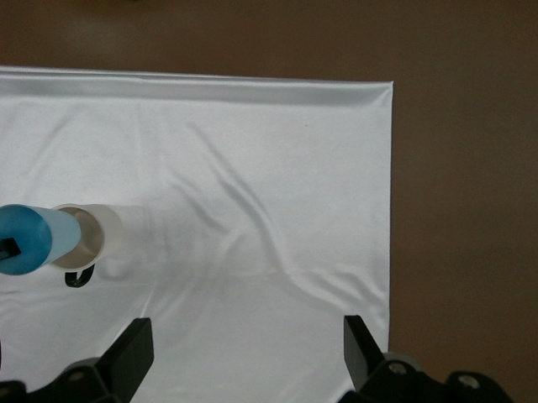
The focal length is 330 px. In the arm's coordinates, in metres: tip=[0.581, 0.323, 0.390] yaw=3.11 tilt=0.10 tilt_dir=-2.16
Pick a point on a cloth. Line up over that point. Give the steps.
Cloth: pixel (247, 185)
Spot straight below the gripper: (250, 231)
Error right in the image ≈ -0.003 m
Error up in the image ≈ 0.079 m
Image right, in the arm's axes = (cos(yaw), sin(yaw)) = (cos(3.11), sin(3.11)) = (-1.000, 0.032)
Image up, in the arm's axes = (-sin(yaw), cos(yaw)) = (-0.032, -1.000)
Move = error right × image right + error up × image up = -0.003 × (-1.000, 0.032) + 0.079 × (-0.032, -1.000) = (0.000, -0.079) m
Target = tip + move = (0.581, 0.323) + (0.000, -0.079) = (0.581, 0.244) m
Distance to move = √(0.000² + (-0.079)²) = 0.079 m
Lined up to begin with (within 0.02 m)? 0.079 ≥ 0.02, so no
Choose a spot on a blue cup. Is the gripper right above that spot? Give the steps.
Blue cup: pixel (38, 235)
Spot straight below the gripper: (250, 231)
Error right in the image ≈ -0.200 m
Error up in the image ≈ 0.027 m
Image right, in the arm's axes = (cos(yaw), sin(yaw)) = (cos(3.11), sin(3.11)) = (-1.000, 0.032)
Image up, in the arm's axes = (-sin(yaw), cos(yaw)) = (-0.032, -1.000)
Move = error right × image right + error up × image up = -0.200 × (-1.000, 0.032) + 0.027 × (-0.032, -1.000) = (0.199, -0.033) m
Target = tip + move = (0.581, 0.323) + (0.199, -0.033) = (0.780, 0.290) m
Distance to move = √(0.199² + (-0.033)²) = 0.202 m
Lined up (within 0.02 m)? 0.202 ≥ 0.02, so no
